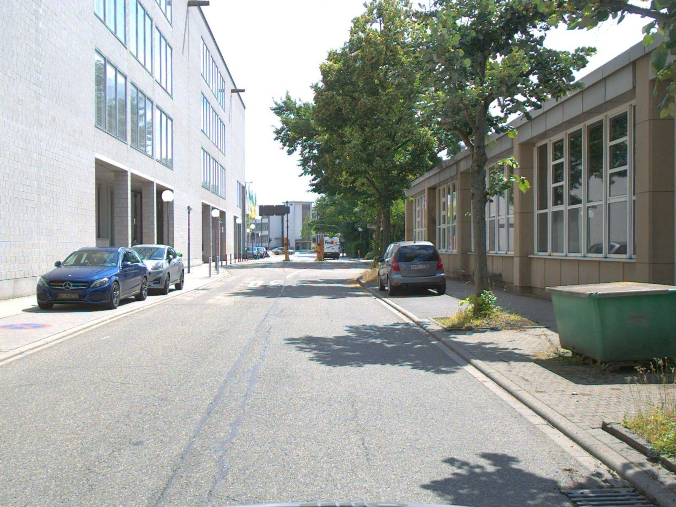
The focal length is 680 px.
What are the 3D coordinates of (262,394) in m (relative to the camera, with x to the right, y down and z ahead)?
(-0.78, 1.38, 7.00)

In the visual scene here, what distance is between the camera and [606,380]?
7.66 m

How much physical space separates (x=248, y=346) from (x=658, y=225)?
25.2 ft

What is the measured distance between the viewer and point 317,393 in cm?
707

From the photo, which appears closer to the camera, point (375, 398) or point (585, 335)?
point (375, 398)

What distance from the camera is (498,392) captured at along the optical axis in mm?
7305

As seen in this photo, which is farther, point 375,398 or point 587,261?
point 587,261

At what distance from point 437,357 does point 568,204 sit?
12.4m

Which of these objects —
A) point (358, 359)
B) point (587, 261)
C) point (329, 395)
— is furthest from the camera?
point (587, 261)

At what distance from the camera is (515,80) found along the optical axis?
11.4 metres

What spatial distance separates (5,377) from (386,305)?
10819 mm

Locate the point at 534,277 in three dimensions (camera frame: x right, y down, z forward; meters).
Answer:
(5.72, 0.67, 20.10)

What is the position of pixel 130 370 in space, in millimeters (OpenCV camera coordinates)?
(-2647, 1419, 8635)

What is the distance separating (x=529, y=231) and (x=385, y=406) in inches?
579

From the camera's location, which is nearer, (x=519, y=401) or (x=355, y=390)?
(x=519, y=401)

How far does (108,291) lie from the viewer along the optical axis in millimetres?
15979

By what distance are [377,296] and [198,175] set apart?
33.6 metres

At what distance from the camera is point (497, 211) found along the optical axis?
79.7 ft

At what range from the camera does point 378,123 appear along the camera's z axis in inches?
1021

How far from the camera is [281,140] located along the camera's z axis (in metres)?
59.1

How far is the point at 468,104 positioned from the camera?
1180 centimetres

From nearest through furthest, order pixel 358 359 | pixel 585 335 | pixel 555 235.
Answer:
pixel 585 335 → pixel 358 359 → pixel 555 235

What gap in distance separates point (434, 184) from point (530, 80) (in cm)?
2257
